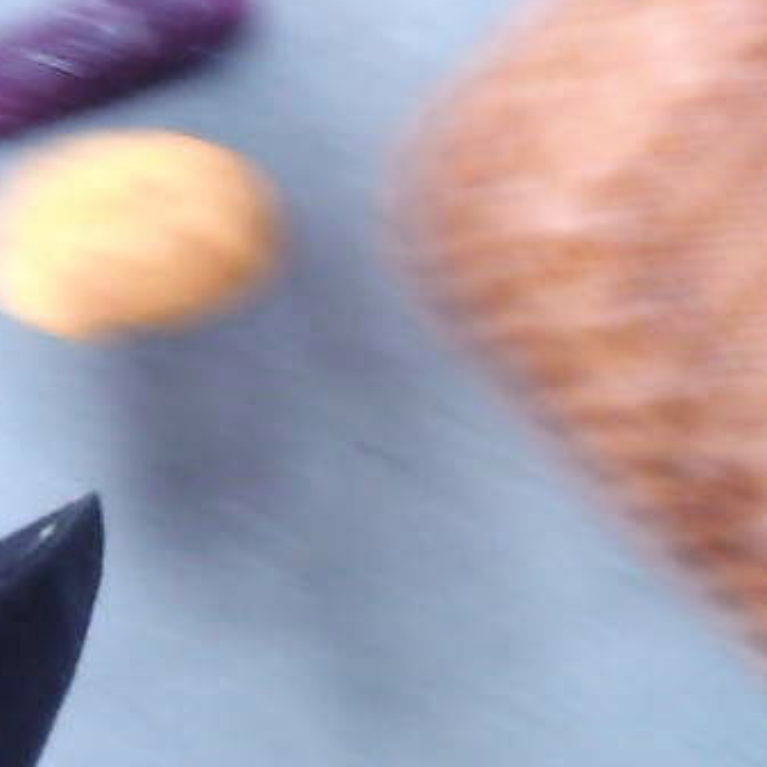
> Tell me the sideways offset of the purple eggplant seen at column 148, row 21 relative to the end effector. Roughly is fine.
left: 11 cm
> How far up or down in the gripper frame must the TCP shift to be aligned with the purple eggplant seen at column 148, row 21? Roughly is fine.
up: 4 cm
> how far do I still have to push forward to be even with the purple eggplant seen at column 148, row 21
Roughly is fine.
29 cm
